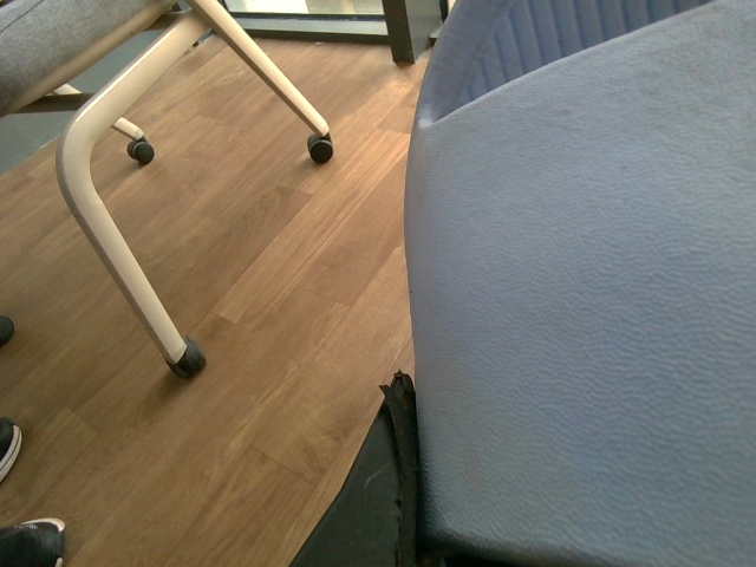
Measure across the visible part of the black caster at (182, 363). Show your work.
Actual span ≈ 4.9 cm
Edges: (174, 372), (199, 347)
Span in the image = sqrt((199 - 174)^2 + (372 - 347)^2) = 35 px
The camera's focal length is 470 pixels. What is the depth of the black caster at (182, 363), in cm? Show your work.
Distance from the camera = focal length * actual span / span in the image = 470 * 4.9 / 35 = 65.8 cm
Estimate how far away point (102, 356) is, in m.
0.771
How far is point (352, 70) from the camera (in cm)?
126.1
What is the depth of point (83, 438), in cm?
67.8
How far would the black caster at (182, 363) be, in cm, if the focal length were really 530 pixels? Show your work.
Distance from the camera = focal length * actual span / span in the image = 530 * 4.9 / 35 = 74.2 cm
